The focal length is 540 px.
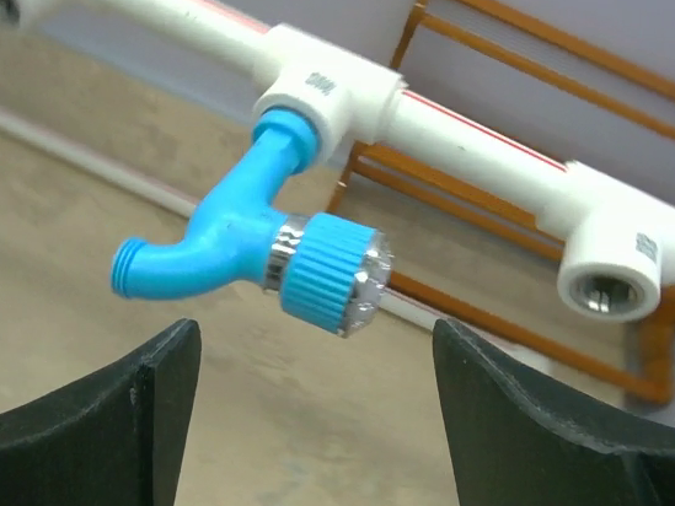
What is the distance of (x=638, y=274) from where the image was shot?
0.676ft

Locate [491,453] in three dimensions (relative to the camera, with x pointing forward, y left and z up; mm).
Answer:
(98, -29, -37)

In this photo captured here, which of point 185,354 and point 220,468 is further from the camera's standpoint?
point 220,468

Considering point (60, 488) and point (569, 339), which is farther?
point (569, 339)

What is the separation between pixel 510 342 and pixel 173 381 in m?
0.604

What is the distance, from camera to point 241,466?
496 millimetres

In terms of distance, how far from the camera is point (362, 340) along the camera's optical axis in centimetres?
61.6

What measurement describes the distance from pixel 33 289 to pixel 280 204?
1.020 feet

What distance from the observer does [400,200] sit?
0.773 meters

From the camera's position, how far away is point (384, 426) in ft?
1.834

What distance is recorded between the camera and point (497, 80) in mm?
636

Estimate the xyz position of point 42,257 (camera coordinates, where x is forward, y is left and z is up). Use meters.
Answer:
(0.576, 0.325, -0.005)

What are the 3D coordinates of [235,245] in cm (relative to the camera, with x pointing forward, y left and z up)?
(17.2, 3.3, 0.2)

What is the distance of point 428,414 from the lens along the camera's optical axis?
0.582m

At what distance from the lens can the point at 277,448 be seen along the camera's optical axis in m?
0.516

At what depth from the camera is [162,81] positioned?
795 millimetres

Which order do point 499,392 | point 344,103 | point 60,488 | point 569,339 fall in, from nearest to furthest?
point 60,488 < point 499,392 < point 344,103 < point 569,339

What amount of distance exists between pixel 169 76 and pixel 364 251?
0.727 metres

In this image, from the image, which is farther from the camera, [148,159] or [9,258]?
[148,159]

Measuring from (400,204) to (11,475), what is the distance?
729 mm

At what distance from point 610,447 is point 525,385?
3.4cm

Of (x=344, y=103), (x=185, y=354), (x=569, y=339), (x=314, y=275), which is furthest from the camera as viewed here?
(x=569, y=339)

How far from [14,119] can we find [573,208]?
0.687 metres
